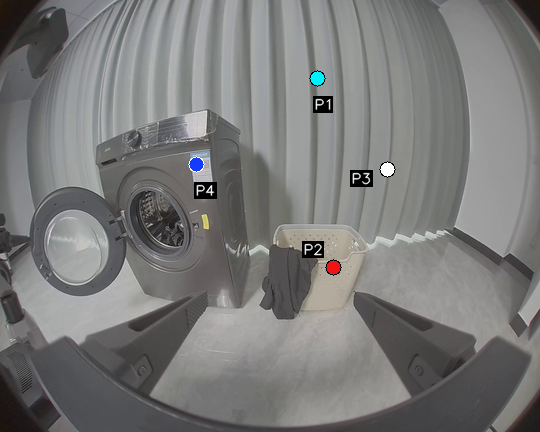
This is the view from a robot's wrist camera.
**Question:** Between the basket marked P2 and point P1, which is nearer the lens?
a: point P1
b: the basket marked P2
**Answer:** b

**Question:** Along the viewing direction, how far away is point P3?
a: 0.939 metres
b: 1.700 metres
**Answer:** a

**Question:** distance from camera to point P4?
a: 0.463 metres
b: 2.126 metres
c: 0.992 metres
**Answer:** a

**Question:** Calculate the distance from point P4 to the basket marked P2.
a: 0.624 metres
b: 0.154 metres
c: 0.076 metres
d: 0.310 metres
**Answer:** a

